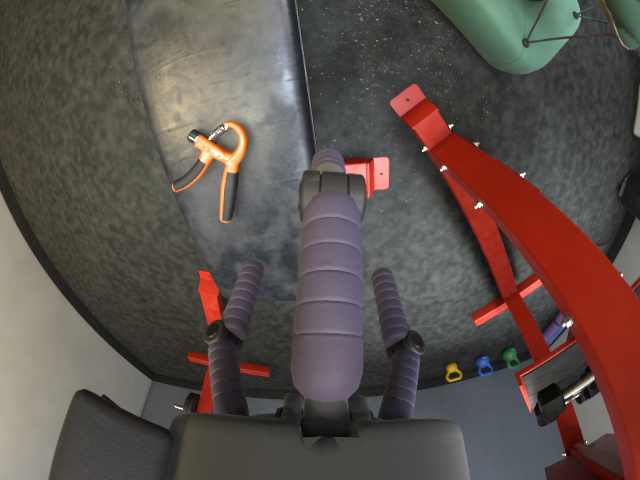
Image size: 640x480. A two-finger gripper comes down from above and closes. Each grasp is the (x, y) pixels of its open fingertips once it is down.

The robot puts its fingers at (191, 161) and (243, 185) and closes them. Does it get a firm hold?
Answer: Yes

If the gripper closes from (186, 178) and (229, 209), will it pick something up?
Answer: No

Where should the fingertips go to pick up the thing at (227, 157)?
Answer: [[195, 153], [246, 181]]

